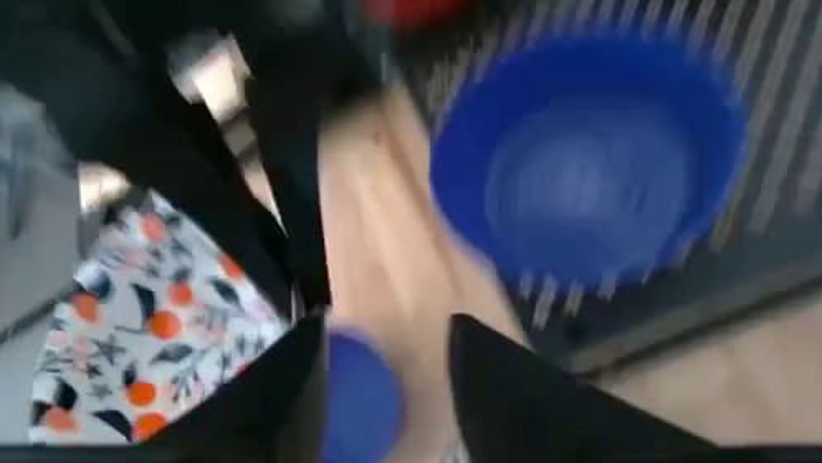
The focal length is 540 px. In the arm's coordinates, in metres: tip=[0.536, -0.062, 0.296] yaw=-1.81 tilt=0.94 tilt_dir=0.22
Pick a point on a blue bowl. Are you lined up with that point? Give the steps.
Blue bowl: at (589, 146)
Spot straight below the gripper: (555, 431)
Gap right in the picture ≈ 0.040 m
Gap up in the picture ≈ 0.128 m
Picture right, in the arm's axes = (cos(yaw), sin(yaw)) = (cos(-1.81), sin(-1.81)) = (-0.237, -0.972)
Picture up, in the arm's axes = (-sin(yaw), cos(yaw)) = (0.972, -0.237)
Move = gap right * picture right + gap up * picture up = 0.040 * (-0.237, -0.972) + 0.128 * (0.972, -0.237) = (0.115, -0.069) m
Goal = tip + move = (0.536, -0.062) + (0.115, -0.069) = (0.651, -0.131) m
Length of the move = sqrt(0.115^2 + (-0.069)^2) = 0.134 m
Lined up (within 0.02 m)? 0.134 >= 0.02, so no
